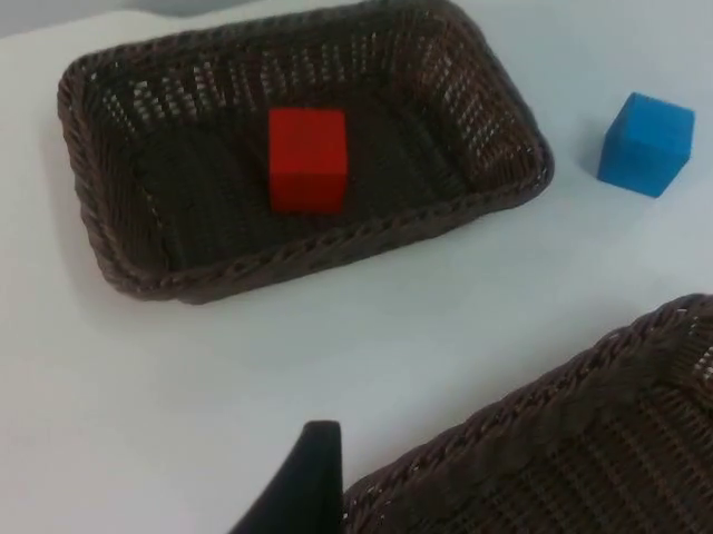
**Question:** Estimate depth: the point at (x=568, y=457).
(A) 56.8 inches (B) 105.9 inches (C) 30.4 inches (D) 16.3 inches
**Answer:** D

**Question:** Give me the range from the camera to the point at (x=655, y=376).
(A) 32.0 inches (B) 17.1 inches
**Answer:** B

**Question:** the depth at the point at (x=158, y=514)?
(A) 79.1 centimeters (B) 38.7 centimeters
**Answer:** B

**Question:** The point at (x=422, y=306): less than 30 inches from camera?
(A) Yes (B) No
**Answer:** A

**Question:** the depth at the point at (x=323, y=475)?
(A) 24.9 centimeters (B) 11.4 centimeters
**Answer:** B

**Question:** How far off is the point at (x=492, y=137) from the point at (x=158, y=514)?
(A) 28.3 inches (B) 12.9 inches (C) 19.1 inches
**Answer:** B

